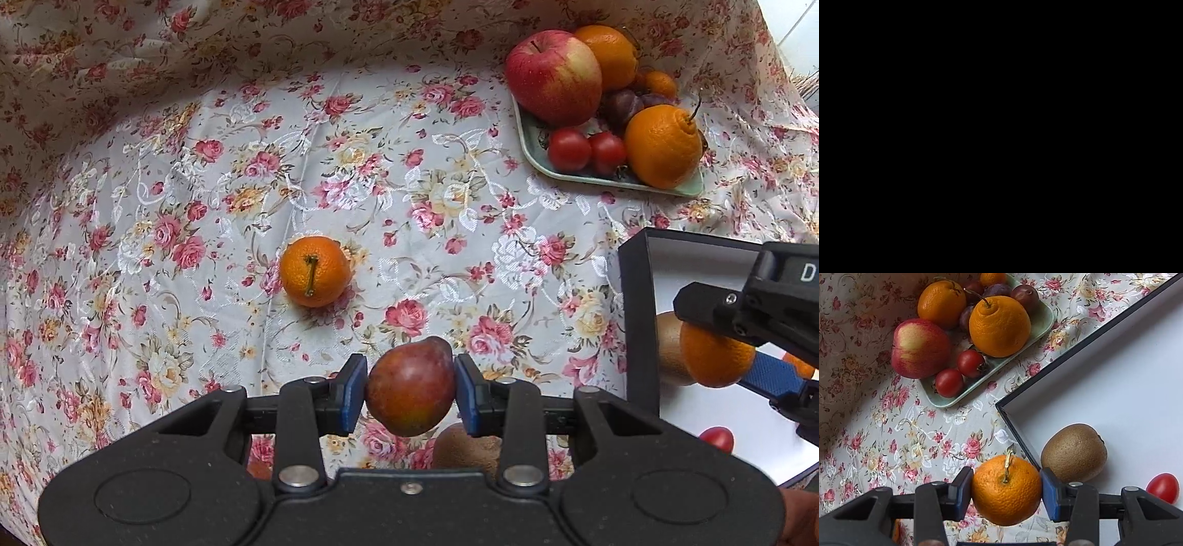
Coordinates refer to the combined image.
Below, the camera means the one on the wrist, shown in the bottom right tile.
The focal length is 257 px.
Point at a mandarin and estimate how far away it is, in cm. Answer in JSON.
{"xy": [1006, 489], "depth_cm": 11.8}
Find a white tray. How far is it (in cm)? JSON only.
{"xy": [1155, 405], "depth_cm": 22.9}
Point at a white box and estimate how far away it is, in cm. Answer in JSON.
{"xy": [1138, 405], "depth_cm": 23.5}
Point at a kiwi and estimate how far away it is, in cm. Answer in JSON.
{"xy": [1074, 453], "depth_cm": 20.3}
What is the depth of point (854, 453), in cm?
33.7
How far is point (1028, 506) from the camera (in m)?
0.12
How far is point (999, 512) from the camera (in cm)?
11.7
